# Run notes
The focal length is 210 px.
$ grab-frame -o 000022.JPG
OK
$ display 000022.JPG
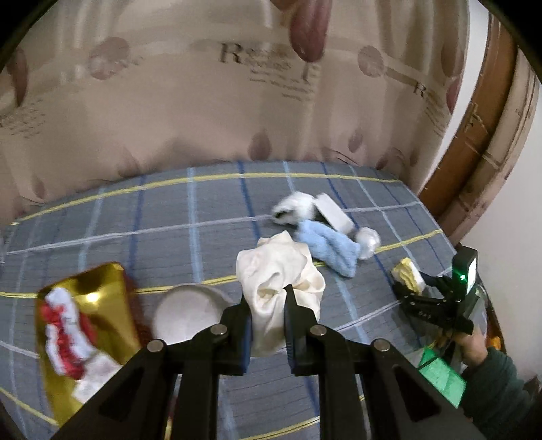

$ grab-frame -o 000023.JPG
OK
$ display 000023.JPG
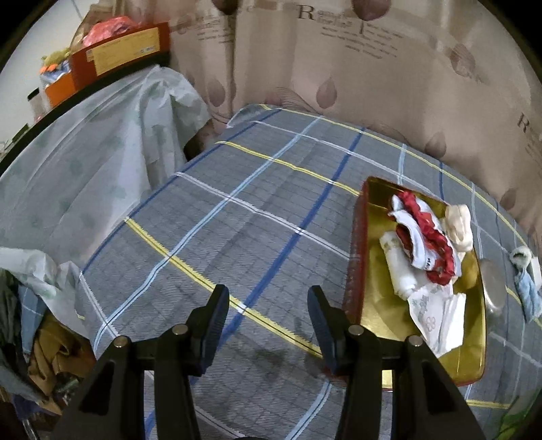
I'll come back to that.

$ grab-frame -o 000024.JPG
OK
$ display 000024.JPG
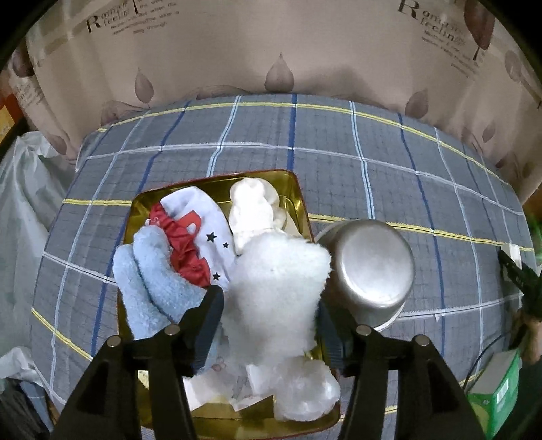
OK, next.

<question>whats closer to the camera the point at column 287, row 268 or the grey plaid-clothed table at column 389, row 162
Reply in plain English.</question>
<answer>The point at column 287, row 268 is in front.</answer>
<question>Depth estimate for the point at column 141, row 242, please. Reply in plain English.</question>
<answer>Looks like 5.0 inches.</answer>
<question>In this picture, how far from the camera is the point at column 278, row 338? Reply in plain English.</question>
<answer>4.4 inches, roughly.</answer>
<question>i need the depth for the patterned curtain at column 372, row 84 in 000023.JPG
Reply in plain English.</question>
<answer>Maybe 12.6 inches.</answer>
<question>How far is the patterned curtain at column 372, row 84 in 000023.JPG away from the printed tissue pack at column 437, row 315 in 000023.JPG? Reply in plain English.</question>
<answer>Roughly 17.5 inches.</answer>
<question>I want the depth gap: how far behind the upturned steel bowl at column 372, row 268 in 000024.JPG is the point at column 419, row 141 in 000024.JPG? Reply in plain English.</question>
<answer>Roughly 5.1 inches.</answer>
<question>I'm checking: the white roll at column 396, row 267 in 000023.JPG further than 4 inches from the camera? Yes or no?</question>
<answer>yes</answer>
